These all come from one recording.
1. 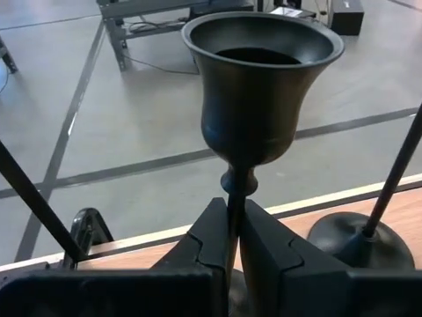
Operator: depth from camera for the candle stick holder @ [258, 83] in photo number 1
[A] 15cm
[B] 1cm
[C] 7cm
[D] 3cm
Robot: C
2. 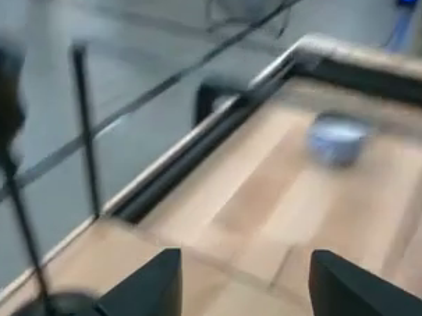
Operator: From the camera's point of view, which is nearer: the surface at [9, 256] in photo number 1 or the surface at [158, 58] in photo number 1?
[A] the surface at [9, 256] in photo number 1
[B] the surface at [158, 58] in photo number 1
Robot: A
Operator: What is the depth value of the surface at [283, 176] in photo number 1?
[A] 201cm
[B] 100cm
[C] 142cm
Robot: C
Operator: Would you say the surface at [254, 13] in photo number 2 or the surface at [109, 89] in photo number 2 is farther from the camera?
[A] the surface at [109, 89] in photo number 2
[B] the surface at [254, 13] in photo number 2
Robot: B
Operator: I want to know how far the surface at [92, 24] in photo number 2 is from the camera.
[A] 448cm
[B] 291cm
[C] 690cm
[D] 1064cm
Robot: B
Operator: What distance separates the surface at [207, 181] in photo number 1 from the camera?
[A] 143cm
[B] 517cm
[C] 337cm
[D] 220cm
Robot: A
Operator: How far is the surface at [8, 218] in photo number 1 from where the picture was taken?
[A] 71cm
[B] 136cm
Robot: B
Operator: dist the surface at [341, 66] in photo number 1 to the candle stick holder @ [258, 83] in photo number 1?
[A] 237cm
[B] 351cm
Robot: A
